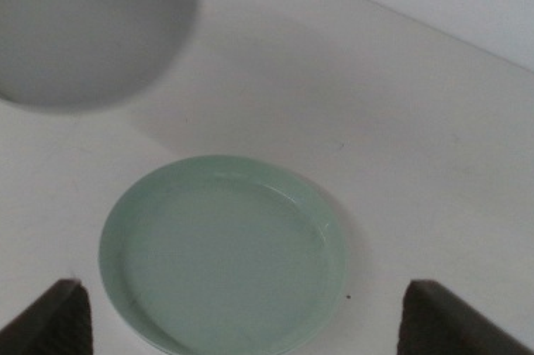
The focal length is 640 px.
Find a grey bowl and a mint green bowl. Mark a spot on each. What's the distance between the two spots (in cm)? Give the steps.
Grey bowl: pixel (59, 19), depth ≈ 44.7 cm
Mint green bowl: pixel (223, 257), depth ≈ 48.8 cm
Difference in the image plane ≈ 20.9 cm
Depth difference = 48.8 − 44.7 = 4.1 cm
Distance = √(difference in the image plane² + depth difference²) = √(20.9² + 4.1²) = 21.3 cm
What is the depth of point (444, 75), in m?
0.63
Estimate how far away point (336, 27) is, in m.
0.68
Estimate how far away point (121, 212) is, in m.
0.50
